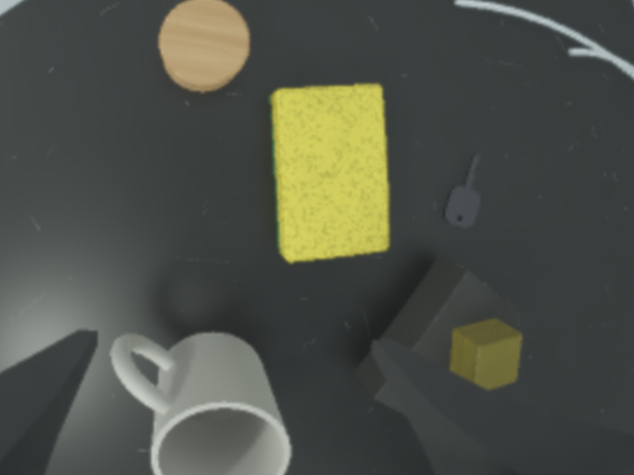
Operator: How far away from the viewer does the point at 189,448 sit, in cm? Reply in plain English.
Robot: Depth: 27cm.
Operator: I want the one farther from the camera, the cylinder located at 203,43 or the cube located at 485,352. Reply in plain English.
Robot: The cube is farther.
Operator: dist the key located at 462,199 to the sponge located at 329,171, in cm? Reply in plain English.
Robot: Estimated: 10cm.
Operator: The point at 87,250 — depth, in cm? Reply in plain English.
Robot: The camera is 27cm from the point at 87,250.
Operator: Please estimate how far the mug located at 217,438 lies from the cube located at 485,352. Give it in cm. Reply in plain English.
Robot: Straight line: 16cm.
Operator: From this vantage point, how far off is the key located at 462,199, in cm? Reply in plain English.
Robot: Depth: 32cm.
Operator: I want to know how far the point at 476,80 is from the camera. Give it in cm. Reply in plain English.
Robot: Estimated at 31cm.
